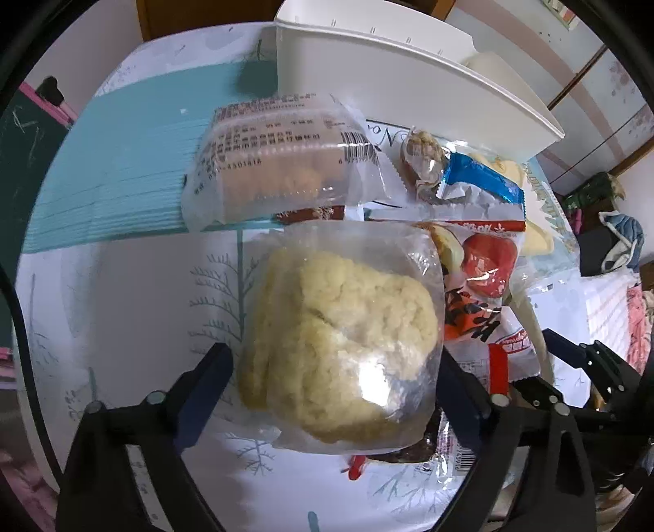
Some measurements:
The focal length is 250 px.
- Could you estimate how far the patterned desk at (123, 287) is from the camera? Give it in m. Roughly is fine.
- 0.12 m.
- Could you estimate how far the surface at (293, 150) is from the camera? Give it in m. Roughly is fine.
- 0.10 m.
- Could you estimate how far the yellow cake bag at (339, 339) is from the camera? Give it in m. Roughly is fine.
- 0.08 m.
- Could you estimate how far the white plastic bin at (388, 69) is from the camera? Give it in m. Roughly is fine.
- 0.13 m.
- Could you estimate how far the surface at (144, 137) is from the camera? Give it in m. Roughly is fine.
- 0.15 m.
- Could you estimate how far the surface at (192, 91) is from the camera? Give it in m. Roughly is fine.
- 0.17 m.
